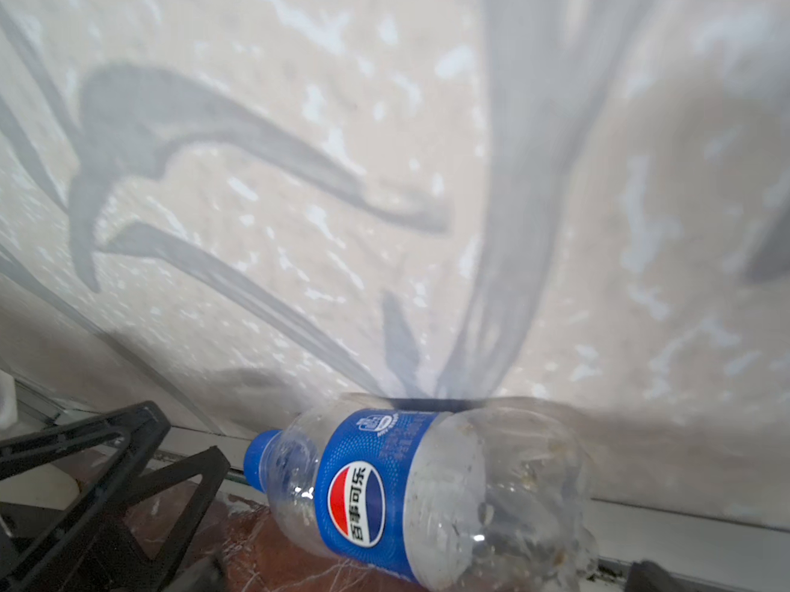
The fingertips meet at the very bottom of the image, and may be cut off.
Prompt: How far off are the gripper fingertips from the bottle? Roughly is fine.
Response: 2 in

